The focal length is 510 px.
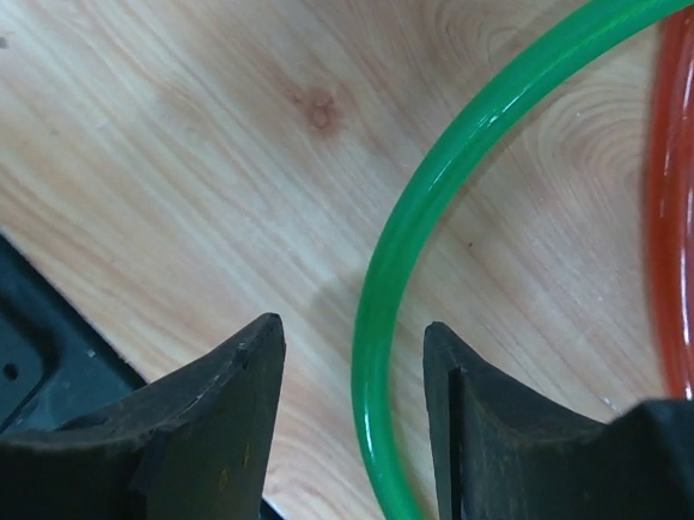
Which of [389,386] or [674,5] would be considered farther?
[389,386]

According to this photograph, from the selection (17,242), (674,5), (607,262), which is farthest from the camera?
(17,242)

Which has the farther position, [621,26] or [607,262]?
[607,262]

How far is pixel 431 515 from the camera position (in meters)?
0.178

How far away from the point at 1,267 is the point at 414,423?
0.160m

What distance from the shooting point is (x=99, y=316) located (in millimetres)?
190

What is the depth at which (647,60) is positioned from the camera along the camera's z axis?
134 millimetres

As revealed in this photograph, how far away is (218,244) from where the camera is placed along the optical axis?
174 millimetres

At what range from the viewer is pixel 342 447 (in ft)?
0.588

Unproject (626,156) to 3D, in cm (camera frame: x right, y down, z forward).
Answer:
(7.9, -2.9, 14.0)

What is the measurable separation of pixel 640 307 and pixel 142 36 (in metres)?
0.175

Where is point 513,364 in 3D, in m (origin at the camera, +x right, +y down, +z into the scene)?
(0.053, 0.033, 0.160)

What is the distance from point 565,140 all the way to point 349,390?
10.4cm

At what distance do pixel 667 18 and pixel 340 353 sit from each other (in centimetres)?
13.4

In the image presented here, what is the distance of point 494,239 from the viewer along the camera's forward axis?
15.3 cm

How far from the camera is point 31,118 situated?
180 mm

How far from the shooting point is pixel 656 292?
14.3 centimetres

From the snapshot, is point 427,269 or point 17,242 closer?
point 427,269

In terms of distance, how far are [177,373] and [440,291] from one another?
88 mm

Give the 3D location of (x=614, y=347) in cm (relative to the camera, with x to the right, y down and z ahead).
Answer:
(8.2, 2.7, 15.2)

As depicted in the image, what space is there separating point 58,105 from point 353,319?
0.403 ft

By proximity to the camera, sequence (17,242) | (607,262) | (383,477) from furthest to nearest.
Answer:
1. (17,242)
2. (383,477)
3. (607,262)

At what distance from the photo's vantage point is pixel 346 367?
17.3 centimetres
